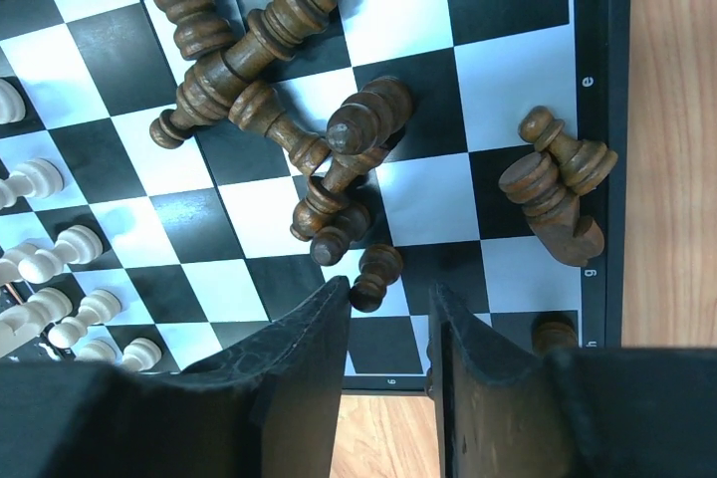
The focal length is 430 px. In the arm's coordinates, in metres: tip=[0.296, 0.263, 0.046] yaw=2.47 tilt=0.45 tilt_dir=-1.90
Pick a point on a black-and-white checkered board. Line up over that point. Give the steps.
Black-and-white checkered board: pixel (205, 268)
Where the gripper would land: (388, 288)
Gap right in the picture ≈ -0.083 m
Gap up in the picture ≈ -0.010 m, after correcting for the viewing angle (in raw pixels, the point is above the landing spot)
Picture right, in the arm's axes = (cos(yaw), sin(yaw)) = (cos(2.47), sin(2.47)) = (-0.783, 0.622)
Picture up, in the arm's axes = (-sin(yaw), cos(yaw)) = (-0.622, -0.783)
Move = gap right × picture right + gap up × picture up = -0.083 × (-0.783, 0.622) + (-0.010) × (-0.622, -0.783) = (0.071, -0.044) m
New position = tip + move = (0.296, 0.263) + (0.071, -0.044) = (0.367, 0.219) m
Distance to move = √(0.071² + (-0.044)²) = 0.084 m
Lined up already (within 0.02 m)? 0.084 ≥ 0.02, so no
